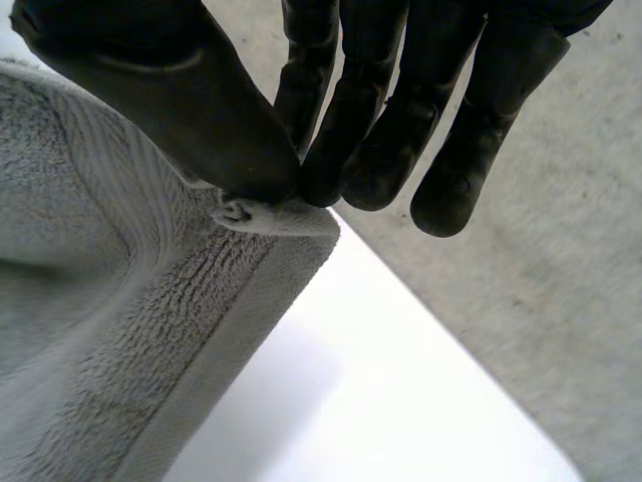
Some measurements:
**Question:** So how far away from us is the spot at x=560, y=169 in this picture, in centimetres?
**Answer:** Looks like 49.2 centimetres.

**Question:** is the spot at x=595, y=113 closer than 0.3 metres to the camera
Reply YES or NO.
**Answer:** NO

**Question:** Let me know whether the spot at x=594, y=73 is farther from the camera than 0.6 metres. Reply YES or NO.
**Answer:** NO

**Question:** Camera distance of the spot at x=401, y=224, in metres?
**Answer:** Looks like 0.615 metres.

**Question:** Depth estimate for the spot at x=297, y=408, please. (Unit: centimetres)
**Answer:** 38.1 centimetres.

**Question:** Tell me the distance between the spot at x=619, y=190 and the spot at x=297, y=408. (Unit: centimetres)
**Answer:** Just about 44.7 centimetres.

